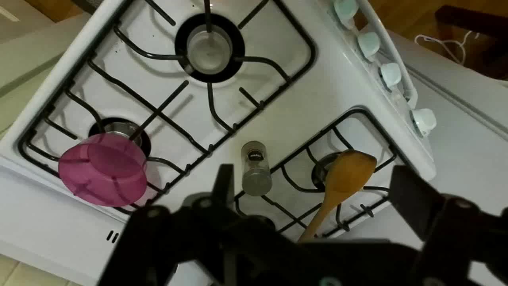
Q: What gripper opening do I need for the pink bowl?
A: Approximately 120 millimetres.
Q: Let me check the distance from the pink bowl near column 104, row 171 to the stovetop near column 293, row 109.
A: Approximately 301 millimetres.
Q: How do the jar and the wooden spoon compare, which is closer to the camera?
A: The jar.
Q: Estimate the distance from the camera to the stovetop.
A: Approximately 457 millimetres.
